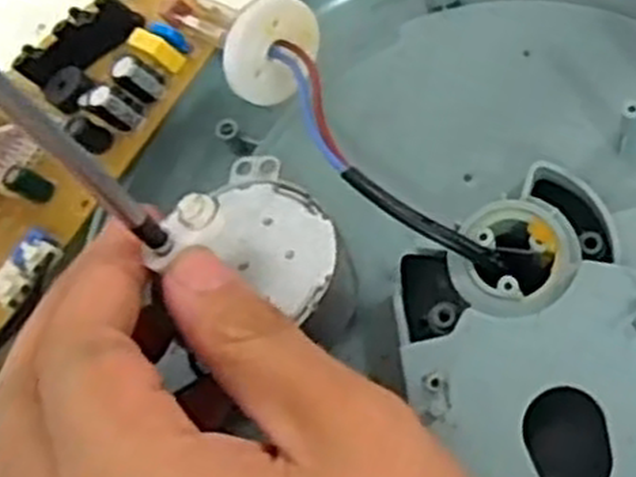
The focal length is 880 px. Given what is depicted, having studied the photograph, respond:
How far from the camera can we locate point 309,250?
23.3 centimetres

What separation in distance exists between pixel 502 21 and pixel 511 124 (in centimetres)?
3.7

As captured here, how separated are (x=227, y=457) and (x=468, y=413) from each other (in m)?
0.068

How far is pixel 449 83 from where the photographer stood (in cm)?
26.9

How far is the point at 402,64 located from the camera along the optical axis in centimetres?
27.6

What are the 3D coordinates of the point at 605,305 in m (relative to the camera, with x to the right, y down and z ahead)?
(0.074, 0.018, 0.219)

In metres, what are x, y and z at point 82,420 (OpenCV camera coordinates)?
(-0.042, 0.033, 0.179)

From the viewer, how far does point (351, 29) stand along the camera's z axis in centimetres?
29.5

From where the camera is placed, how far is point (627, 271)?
22.1cm

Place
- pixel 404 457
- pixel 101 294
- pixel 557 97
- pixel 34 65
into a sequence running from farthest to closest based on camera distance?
pixel 34 65
pixel 557 97
pixel 101 294
pixel 404 457

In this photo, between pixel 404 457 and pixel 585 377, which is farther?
pixel 585 377

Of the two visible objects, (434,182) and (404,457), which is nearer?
(404,457)

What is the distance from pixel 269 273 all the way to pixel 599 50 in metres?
0.121

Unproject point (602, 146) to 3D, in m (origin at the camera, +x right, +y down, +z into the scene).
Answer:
(0.084, -0.027, 0.249)

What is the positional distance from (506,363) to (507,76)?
0.092 m

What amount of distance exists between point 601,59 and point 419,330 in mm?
99

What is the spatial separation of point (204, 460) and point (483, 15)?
0.165 m

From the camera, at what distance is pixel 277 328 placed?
20.8 cm

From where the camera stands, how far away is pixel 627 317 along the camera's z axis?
21.6cm

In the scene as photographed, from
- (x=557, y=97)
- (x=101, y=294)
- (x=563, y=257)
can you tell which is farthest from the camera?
(x=557, y=97)

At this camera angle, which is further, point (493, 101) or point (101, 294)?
point (493, 101)

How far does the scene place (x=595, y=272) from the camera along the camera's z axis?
22.3 centimetres

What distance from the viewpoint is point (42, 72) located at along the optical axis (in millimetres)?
305
